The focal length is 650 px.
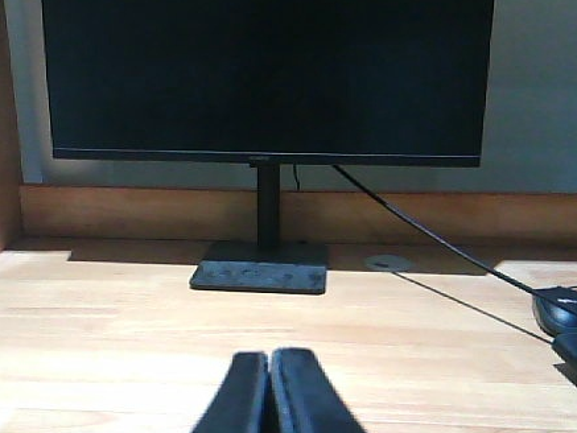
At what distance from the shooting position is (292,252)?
3.031ft

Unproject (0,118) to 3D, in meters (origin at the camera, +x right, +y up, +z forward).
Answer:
(-0.409, 0.140, 0.927)

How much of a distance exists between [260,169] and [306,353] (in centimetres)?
79.6

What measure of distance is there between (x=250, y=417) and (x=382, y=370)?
1.843 ft

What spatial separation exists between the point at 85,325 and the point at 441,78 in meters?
0.497

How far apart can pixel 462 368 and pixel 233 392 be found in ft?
1.902

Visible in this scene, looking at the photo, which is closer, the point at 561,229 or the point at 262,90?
the point at 262,90

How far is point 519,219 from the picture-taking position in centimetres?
98.4

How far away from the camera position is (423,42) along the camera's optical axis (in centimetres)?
77.3

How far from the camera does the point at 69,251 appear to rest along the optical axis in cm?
94.2

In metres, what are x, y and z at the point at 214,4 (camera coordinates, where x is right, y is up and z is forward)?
(-0.087, 0.250, 0.776)

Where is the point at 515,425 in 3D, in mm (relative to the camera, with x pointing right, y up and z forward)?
(188, -174, 545)

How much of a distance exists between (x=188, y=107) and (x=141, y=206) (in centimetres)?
24.4

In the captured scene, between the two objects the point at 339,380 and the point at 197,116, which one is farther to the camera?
the point at 197,116

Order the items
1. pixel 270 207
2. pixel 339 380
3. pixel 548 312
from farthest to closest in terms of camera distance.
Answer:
pixel 270 207
pixel 548 312
pixel 339 380

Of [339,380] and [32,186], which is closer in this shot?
[339,380]

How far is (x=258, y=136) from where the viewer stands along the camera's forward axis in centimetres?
81.2

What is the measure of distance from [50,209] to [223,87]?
1.244 feet

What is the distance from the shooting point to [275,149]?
81.5 cm

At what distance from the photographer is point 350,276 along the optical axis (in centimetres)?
86.0

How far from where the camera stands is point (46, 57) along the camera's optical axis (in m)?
0.798

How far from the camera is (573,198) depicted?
0.975 metres

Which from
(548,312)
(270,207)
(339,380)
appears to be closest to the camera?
(339,380)
